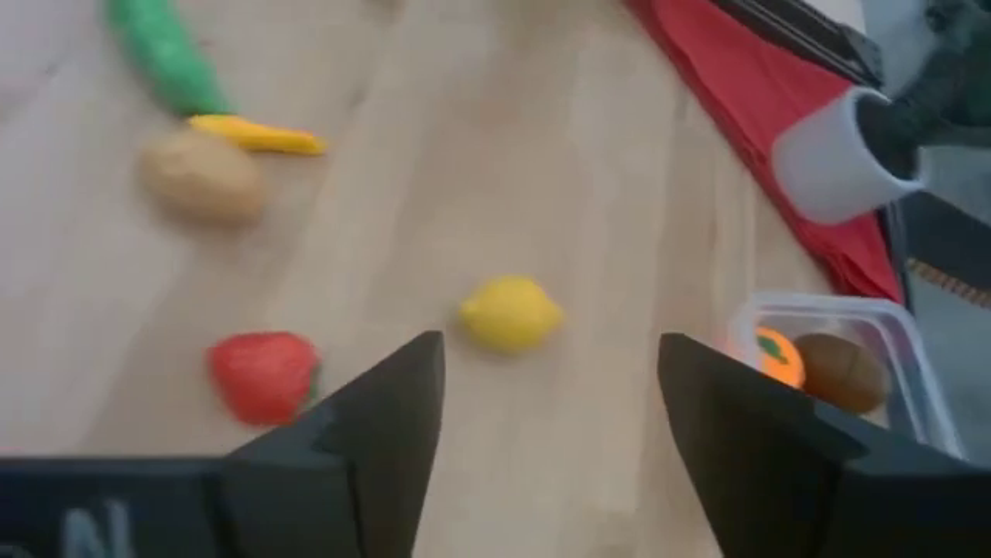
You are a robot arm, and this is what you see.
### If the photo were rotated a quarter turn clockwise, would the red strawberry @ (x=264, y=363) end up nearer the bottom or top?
Top

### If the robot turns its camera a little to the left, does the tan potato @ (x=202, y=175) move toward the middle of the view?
Yes

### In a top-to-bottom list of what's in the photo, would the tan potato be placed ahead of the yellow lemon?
Yes

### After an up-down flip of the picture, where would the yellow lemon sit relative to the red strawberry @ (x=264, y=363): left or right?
Right

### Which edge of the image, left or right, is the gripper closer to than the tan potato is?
Right

